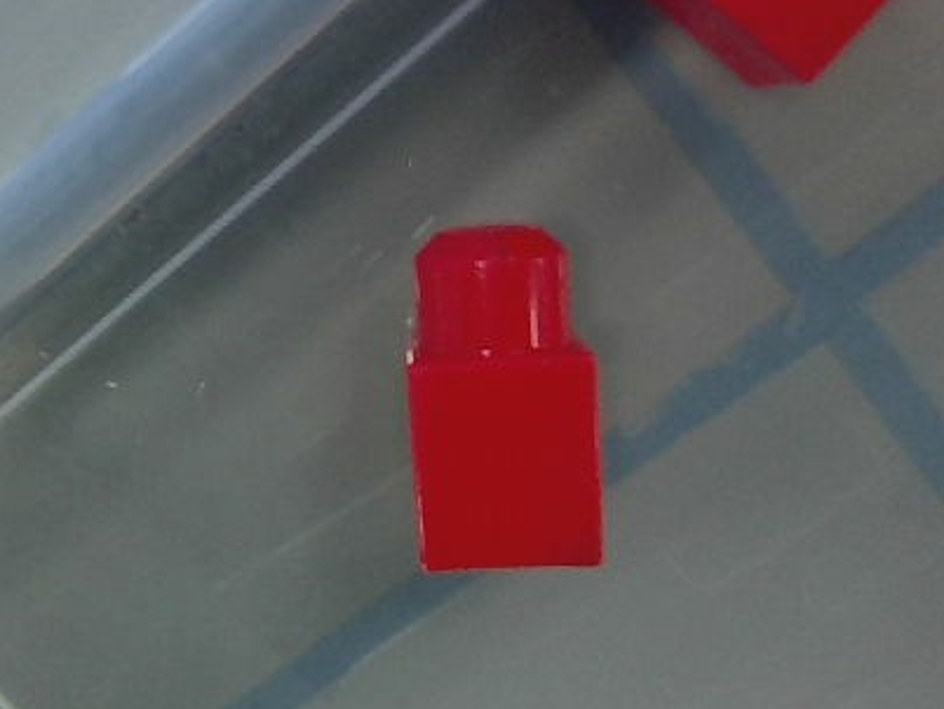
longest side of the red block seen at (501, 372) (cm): 5.7
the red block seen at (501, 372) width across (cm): 3.0
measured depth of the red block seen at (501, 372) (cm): 17.8
